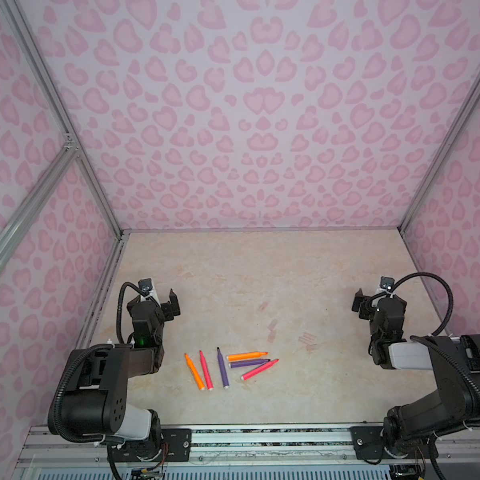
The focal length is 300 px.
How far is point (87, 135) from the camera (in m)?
0.949
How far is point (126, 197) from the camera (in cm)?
113.8
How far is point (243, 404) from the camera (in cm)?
81.7
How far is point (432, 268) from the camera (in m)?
1.109
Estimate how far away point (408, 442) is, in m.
0.687
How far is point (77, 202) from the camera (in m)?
1.005
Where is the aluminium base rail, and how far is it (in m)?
(316, 445), 0.762 m
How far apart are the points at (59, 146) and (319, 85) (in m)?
0.789
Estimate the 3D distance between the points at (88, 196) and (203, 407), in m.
0.805
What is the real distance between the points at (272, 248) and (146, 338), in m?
0.619
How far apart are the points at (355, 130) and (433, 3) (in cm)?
32.8
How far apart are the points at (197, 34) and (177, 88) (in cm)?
14.6
